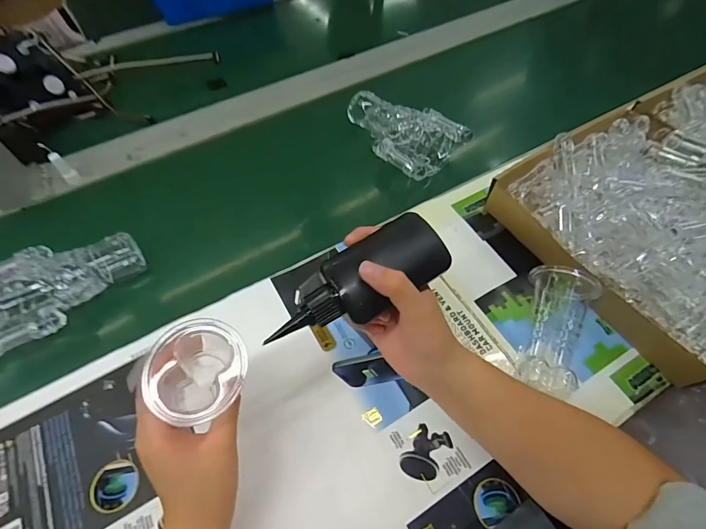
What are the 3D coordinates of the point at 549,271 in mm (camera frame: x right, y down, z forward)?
(225, 8, 428)

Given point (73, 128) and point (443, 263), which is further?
point (73, 128)

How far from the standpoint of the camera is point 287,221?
2.286ft

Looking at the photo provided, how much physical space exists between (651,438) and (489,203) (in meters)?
0.491

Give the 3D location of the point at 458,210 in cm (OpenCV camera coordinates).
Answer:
(15.0, -7.6, 52.8)

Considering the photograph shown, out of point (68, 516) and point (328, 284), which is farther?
point (68, 516)

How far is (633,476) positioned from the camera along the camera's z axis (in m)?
0.297

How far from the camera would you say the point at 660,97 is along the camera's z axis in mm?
575

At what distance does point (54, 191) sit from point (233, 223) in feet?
0.855

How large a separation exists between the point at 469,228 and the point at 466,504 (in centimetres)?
31.8

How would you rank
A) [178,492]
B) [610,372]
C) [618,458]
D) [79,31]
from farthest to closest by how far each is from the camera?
1. [79,31]
2. [610,372]
3. [618,458]
4. [178,492]

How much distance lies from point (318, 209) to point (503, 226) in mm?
332

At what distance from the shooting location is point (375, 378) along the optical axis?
1.323ft

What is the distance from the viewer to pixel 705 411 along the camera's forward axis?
22.27 inches

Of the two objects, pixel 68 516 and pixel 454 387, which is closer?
pixel 454 387

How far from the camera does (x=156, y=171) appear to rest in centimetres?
58.4

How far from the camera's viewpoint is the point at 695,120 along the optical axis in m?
0.532

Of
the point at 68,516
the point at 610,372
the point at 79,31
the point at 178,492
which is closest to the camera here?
the point at 178,492

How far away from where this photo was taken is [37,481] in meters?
0.354

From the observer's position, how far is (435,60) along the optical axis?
1.299 m

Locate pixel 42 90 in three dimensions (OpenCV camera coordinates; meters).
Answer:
(-0.520, -0.291, 0.624)

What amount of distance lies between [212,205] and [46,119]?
0.308m
